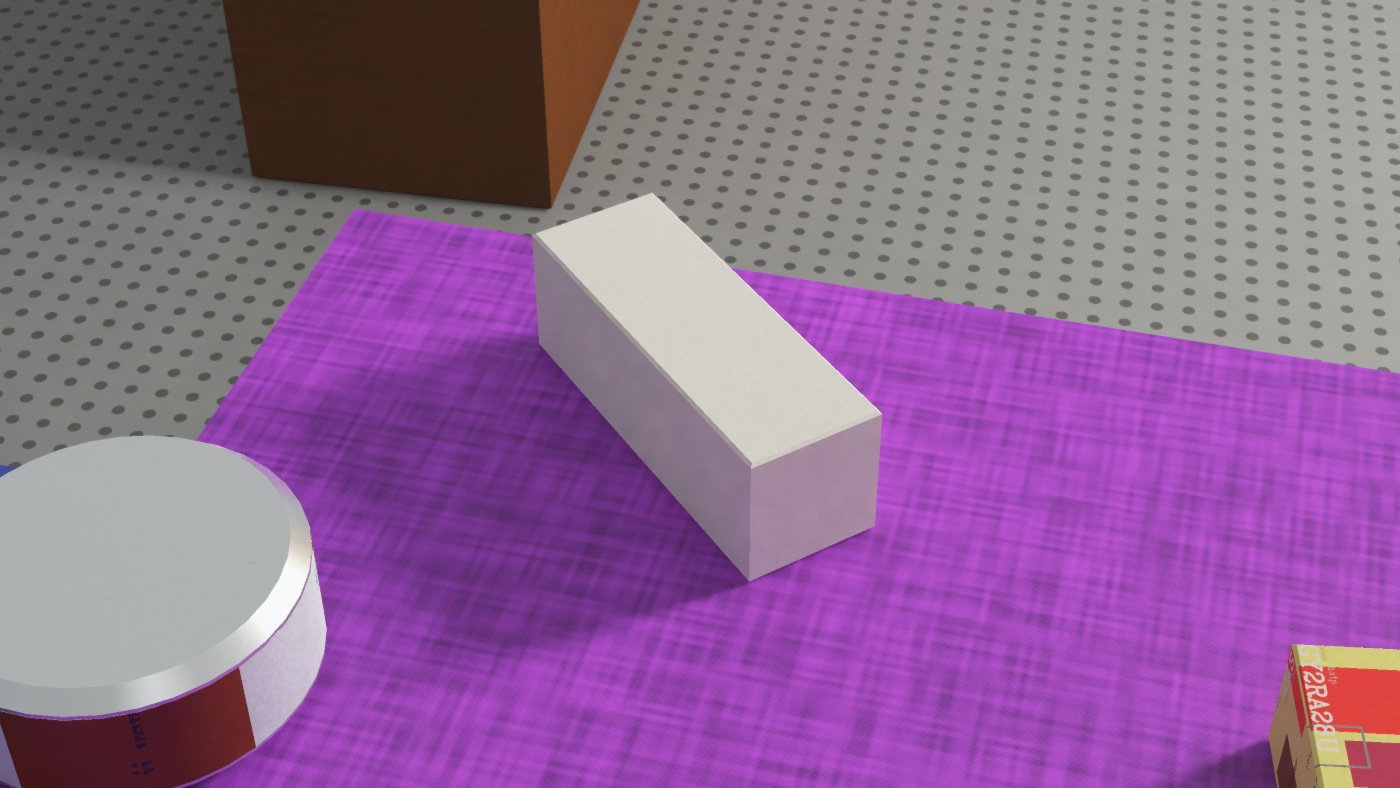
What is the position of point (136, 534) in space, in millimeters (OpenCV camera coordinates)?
(-122, 30, 456)

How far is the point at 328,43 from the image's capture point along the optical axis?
66.51 inches

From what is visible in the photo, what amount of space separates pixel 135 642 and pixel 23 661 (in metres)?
0.022

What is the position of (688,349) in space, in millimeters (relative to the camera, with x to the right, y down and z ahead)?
(-3, -11, 501)

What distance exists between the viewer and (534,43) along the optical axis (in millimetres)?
1652

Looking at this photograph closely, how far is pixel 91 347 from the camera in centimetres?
162.0

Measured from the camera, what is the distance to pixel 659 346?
501 millimetres

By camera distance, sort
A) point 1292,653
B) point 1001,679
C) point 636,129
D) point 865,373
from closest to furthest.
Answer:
point 1292,653, point 1001,679, point 865,373, point 636,129

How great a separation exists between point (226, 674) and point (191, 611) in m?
0.017

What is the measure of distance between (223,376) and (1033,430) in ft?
3.769

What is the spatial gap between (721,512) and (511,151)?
1261mm

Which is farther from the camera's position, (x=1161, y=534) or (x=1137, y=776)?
(x=1161, y=534)

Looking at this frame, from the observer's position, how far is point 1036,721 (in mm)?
460

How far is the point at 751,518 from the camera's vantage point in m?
0.479

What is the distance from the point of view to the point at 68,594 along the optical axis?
0.442m

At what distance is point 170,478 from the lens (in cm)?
47.0

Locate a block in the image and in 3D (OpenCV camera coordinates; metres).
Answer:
(707, 384), at (0.002, -0.002, 0.491)

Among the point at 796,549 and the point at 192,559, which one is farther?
the point at 796,549
